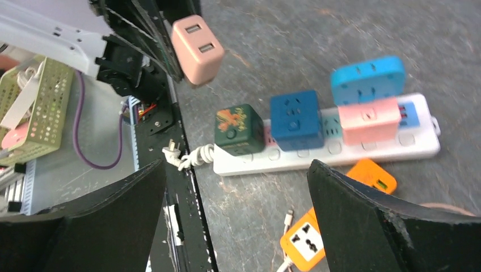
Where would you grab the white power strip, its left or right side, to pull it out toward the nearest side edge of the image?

Right.

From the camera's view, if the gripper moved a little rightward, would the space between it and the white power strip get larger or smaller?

Smaller.

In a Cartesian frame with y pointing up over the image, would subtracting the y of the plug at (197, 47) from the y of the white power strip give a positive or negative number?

Negative.

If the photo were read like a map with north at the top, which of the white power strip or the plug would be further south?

The white power strip.

